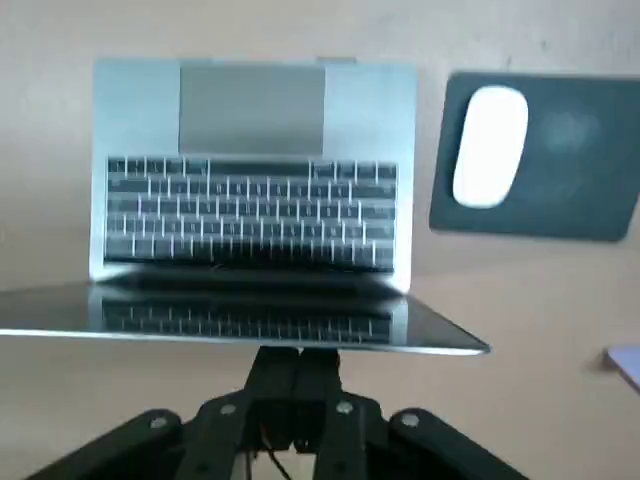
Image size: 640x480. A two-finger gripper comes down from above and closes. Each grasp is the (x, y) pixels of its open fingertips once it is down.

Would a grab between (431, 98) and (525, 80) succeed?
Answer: No

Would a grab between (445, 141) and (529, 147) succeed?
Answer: Yes

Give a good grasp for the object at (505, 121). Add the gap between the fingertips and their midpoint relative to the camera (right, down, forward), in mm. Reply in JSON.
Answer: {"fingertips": [[445, 147], [529, 146]], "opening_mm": 83, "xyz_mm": [165, -98, 388]}

